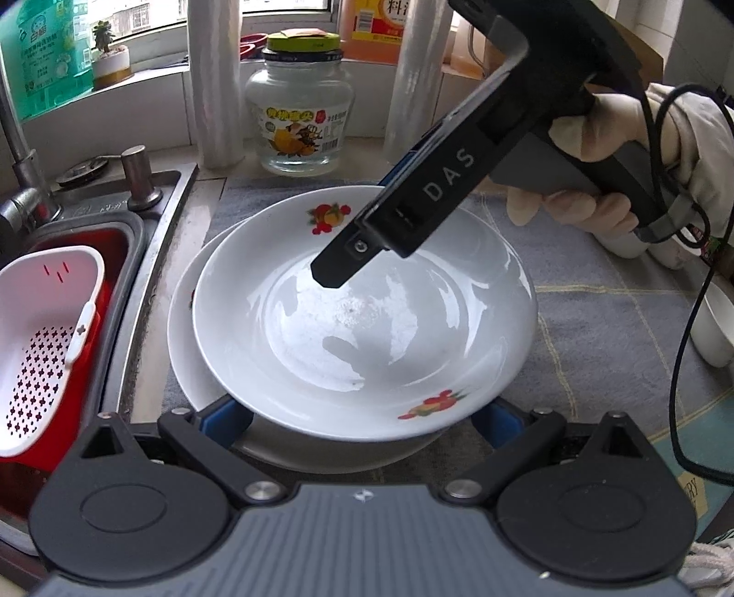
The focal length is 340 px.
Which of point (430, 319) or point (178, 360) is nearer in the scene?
point (178, 360)

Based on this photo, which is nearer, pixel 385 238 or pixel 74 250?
pixel 385 238

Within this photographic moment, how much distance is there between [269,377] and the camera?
0.150 m

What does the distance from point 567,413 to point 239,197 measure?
334 mm

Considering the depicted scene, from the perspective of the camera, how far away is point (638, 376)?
0.748 ft

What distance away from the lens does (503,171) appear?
0.497 feet

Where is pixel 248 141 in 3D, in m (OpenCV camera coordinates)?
(-0.143, -0.209, 0.376)

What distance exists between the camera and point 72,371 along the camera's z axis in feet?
0.533

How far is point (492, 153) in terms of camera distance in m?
0.100

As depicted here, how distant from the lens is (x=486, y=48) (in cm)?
29.4

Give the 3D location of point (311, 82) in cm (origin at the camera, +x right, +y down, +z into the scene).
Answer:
(-4.9, -21.3, 27.0)

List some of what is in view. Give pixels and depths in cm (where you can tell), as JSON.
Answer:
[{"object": "white perforated colander", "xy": [42, 339]}, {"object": "glass jar", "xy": [301, 115]}, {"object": "grey mat", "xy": [610, 329], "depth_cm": 25.8}, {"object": "sink", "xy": [152, 220], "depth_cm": 28.5}, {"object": "white fruit-print plate", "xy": [363, 316], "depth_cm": 18.7}, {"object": "red basin", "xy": [118, 258], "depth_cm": 25.5}]

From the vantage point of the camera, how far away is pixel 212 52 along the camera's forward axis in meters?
0.244

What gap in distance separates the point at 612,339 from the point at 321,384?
262 mm

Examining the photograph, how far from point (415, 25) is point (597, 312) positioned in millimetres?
333

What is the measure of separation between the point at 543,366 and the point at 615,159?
6.05 inches

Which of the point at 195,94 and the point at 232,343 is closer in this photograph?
the point at 232,343

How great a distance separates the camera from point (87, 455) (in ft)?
0.207
